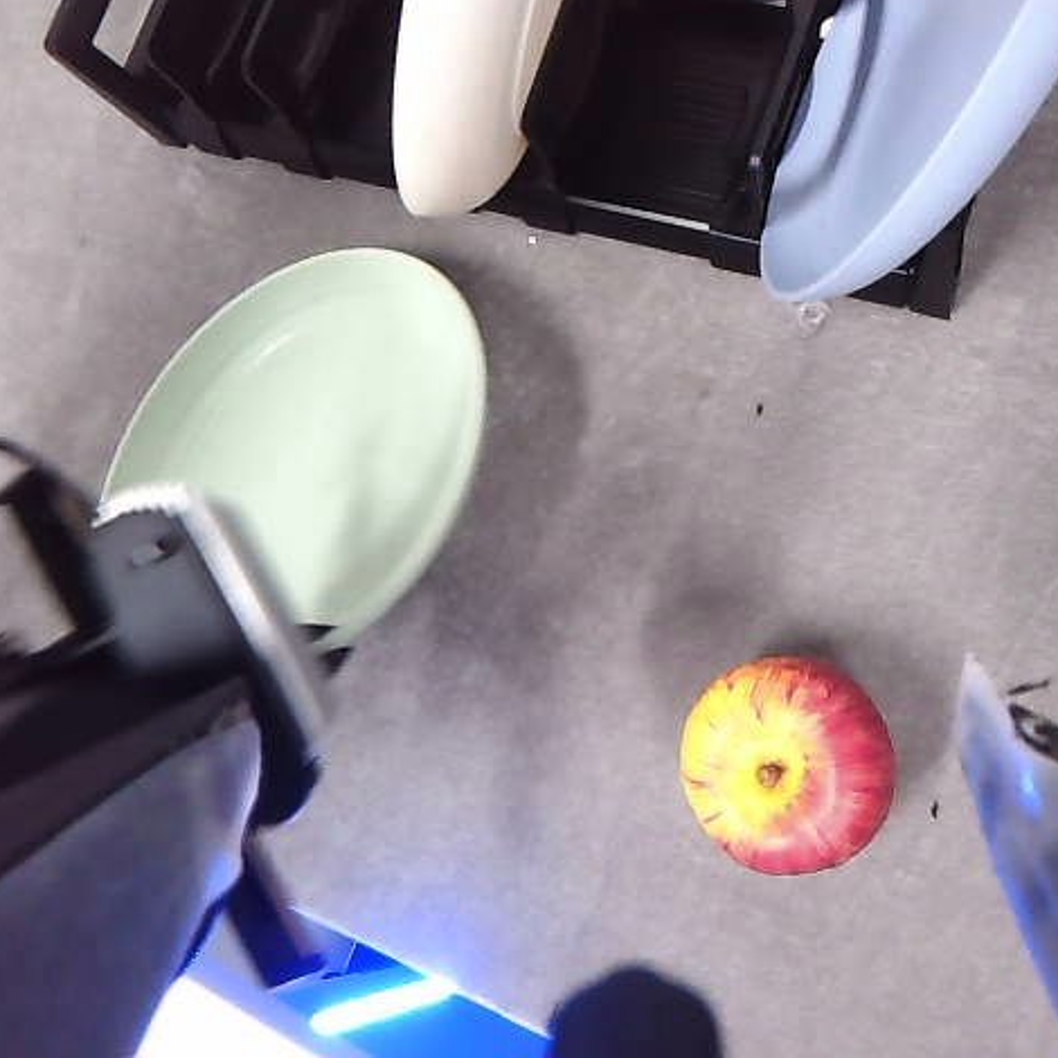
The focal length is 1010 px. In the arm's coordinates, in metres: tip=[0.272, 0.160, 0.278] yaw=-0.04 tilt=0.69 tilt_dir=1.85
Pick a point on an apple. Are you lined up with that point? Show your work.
Apple: at (786, 766)
Spot straight below the gripper: (771, 765)
Error right in the image ≈ 0.005 m
Error up in the image ≈ 0.000 m
Image right, in the arm's axes = (cos(yaw), sin(yaw)) = (cos(-0.04), sin(-0.04)) = (0.999, -0.040)
Image up, in the arm's axes = (-sin(yaw), cos(yaw)) = (0.040, 0.999)
Move = error right · image right + error up · image up = 0.005 · (0.999, -0.040) + 0.000 · (0.040, 0.999) = (0.005, 0.000) m
Target = tip + move = (0.272, 0.160) + (0.005, 0.000) = (0.277, 0.160) m
Length of the move = √(0.005² + 0.000²) = 0.005 m
Lined up (within 0.02 m)? 0.005 < 0.02, so yes
